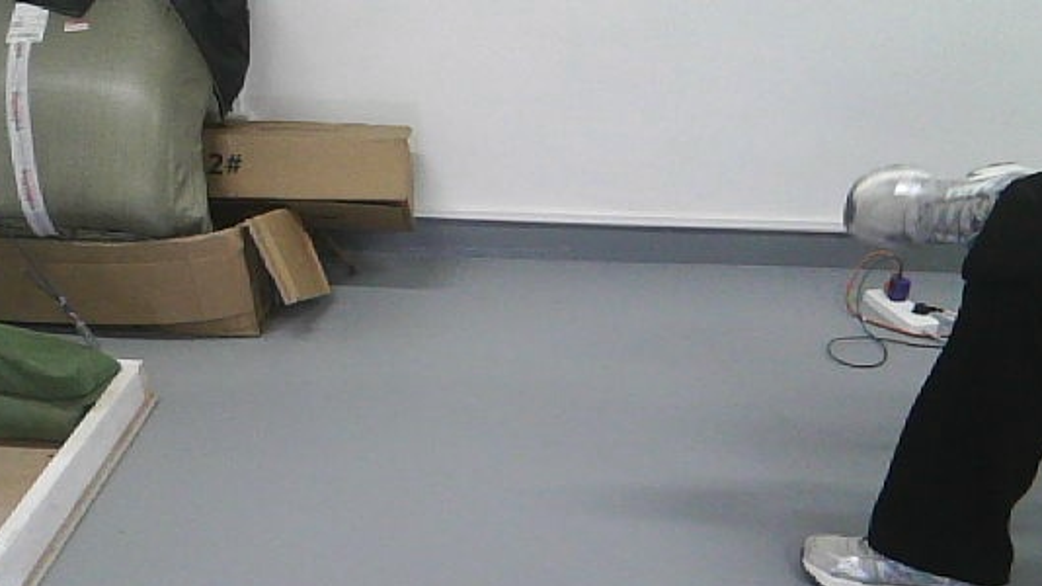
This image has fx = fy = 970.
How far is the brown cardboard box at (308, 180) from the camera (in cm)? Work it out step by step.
Real size ≈ 24.3 cm
Opposite edges: (308, 225), (310, 124)
Size in pixels = sqrt((310 - 308)^2 + (225 - 124)^2) = 101 px
Depth = focal length * real size / size in pixels = 970 * 24.3 / 101 = 233.4 cm
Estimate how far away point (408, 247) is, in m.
2.720
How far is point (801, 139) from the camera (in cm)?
248.6
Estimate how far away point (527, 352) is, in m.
2.218
